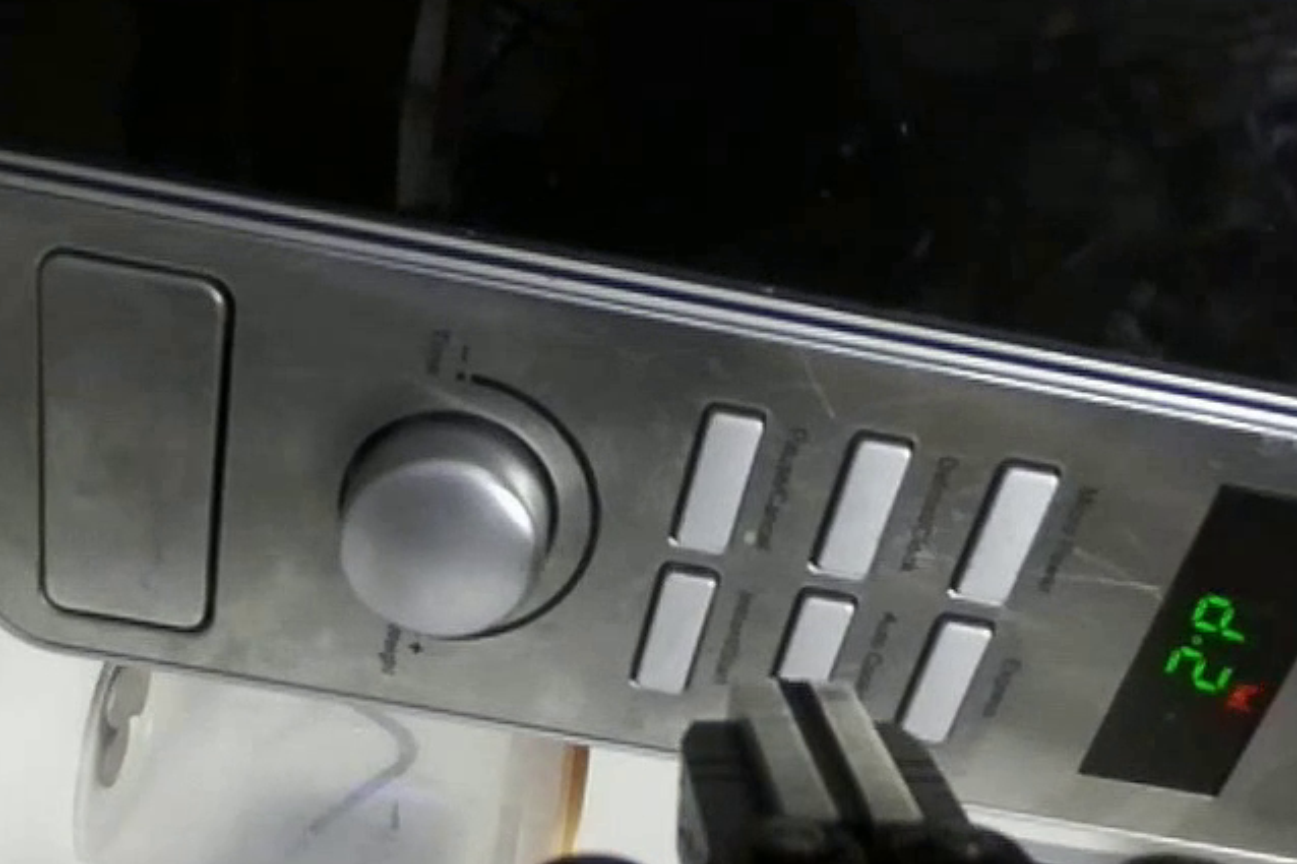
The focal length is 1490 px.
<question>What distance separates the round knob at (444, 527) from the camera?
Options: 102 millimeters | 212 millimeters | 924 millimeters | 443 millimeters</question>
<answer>212 millimeters</answer>
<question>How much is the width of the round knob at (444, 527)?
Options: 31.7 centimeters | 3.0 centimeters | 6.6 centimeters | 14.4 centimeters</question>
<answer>3.0 centimeters</answer>
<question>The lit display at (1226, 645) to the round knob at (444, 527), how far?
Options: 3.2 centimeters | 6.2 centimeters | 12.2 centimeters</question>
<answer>12.2 centimeters</answer>
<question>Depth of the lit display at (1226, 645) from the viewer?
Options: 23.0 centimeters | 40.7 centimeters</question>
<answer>23.0 centimeters</answer>
